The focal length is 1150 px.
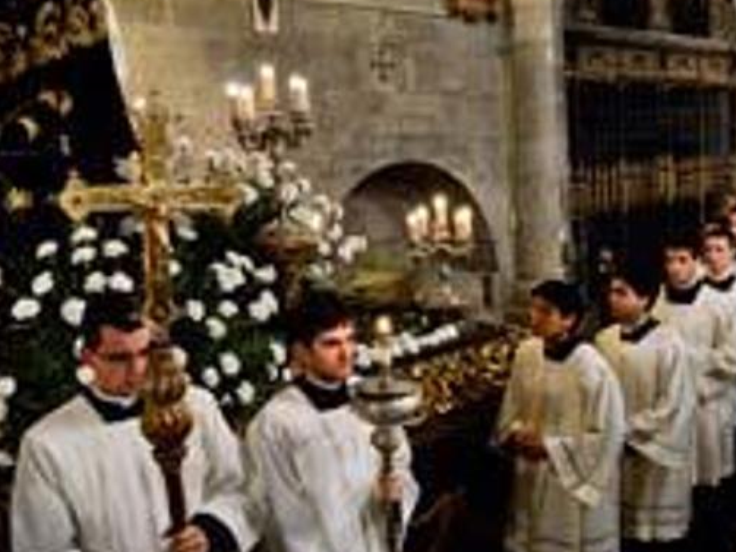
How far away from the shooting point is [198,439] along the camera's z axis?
3462 millimetres

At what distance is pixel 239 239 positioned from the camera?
14.5ft

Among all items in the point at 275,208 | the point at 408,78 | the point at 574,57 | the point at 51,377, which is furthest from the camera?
the point at 574,57

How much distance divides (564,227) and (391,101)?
2.34 meters

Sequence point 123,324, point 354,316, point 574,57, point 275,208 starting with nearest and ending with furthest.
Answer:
point 123,324, point 275,208, point 354,316, point 574,57

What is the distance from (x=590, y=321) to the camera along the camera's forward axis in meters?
8.80

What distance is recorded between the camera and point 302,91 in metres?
4.98

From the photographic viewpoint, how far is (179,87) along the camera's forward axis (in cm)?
641

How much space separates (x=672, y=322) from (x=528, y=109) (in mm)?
3132

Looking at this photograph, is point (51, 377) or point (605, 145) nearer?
point (51, 377)

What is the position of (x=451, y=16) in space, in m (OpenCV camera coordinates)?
(0.61, -1.89, 8.37)

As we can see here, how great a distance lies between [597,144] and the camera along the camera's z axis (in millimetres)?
10294

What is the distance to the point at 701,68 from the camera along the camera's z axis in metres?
12.0

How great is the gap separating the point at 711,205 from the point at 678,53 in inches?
74.7

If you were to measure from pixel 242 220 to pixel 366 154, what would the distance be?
130 inches

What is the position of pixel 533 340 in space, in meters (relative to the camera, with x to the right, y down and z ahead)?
(0.77, 0.30, 5.31)

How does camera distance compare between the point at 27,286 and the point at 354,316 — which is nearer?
the point at 27,286

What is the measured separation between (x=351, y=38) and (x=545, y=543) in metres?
3.79

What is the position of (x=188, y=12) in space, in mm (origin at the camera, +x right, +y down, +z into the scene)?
(-1011, -1481, 6480)

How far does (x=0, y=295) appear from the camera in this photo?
4.01m

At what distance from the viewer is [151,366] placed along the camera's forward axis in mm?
2529

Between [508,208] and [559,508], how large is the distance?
4.28 m

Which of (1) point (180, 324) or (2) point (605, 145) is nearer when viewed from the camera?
(1) point (180, 324)
